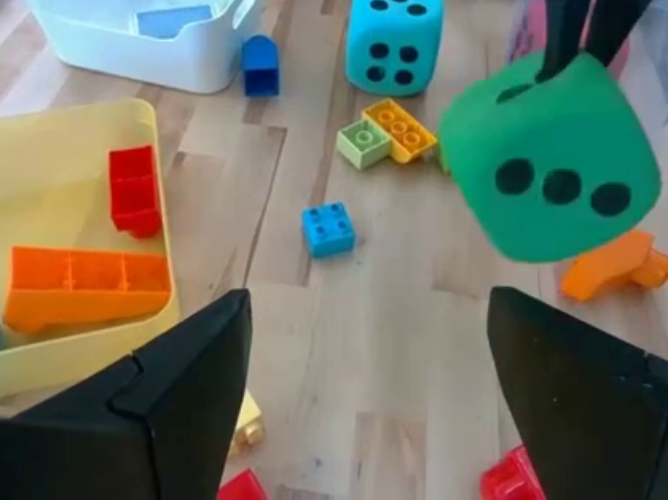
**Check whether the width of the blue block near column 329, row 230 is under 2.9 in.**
yes

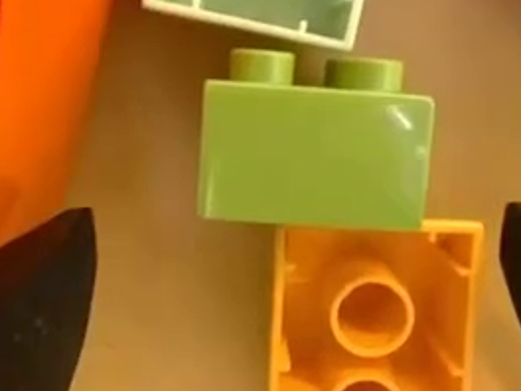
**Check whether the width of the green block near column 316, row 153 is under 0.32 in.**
no

